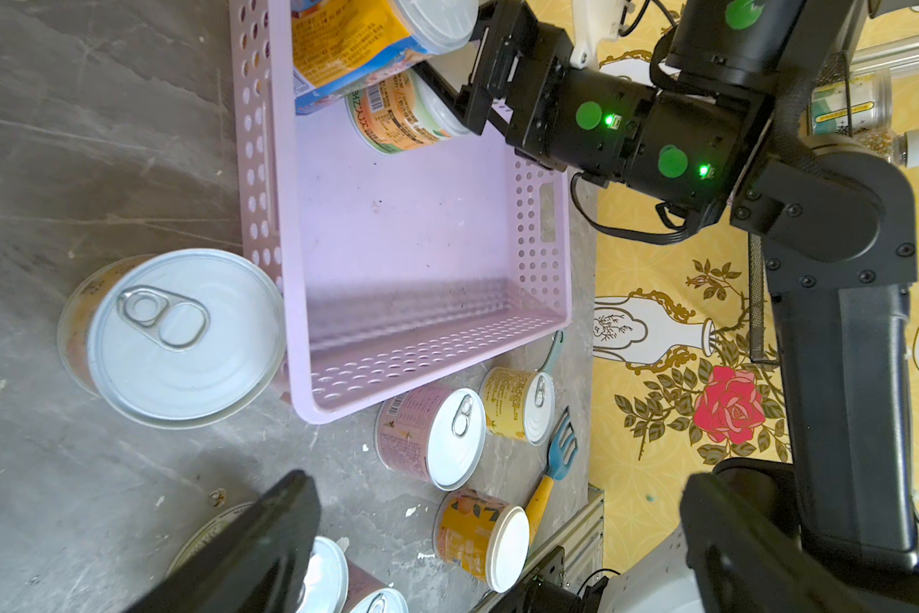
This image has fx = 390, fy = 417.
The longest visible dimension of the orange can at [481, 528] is 9.3 cm.
